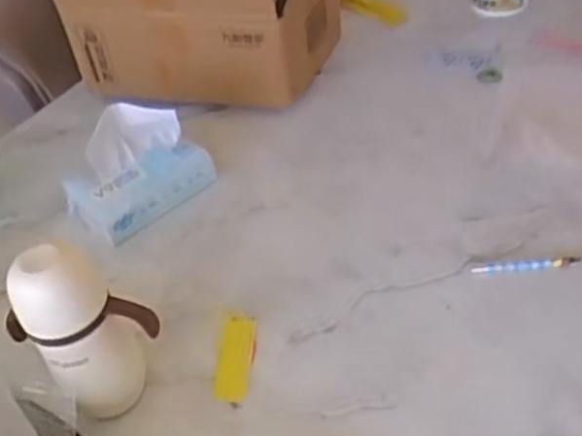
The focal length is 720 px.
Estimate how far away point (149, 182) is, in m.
0.722
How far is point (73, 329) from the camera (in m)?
0.518
